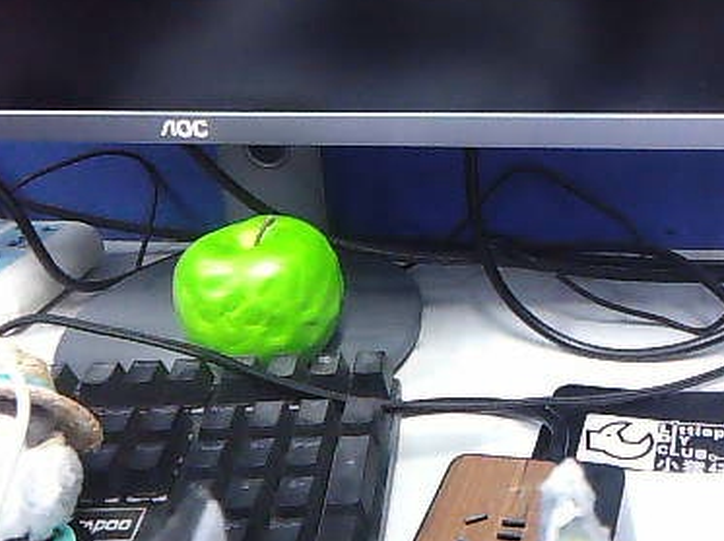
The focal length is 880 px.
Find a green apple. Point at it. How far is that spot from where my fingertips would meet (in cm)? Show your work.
Where the fingertips would meet: pixel (378, 497), depth ≈ 9.6 cm
Green apple: pixel (259, 284), depth ≈ 40.9 cm
Forward = object depth − fingertip depth = 40.9 − 9.6 = 31.3 cm
Right of the fingertips ≈ -8.5 cm
Down from the fingertips ≈ 2.3 cm
Straight-line distance = √(forward² + right² + down²) = √(31.3² + (-8.5)² + 2.3²) = 32.5 cm
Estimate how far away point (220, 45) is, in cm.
40.9
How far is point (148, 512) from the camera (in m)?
0.331
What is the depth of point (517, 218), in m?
0.590
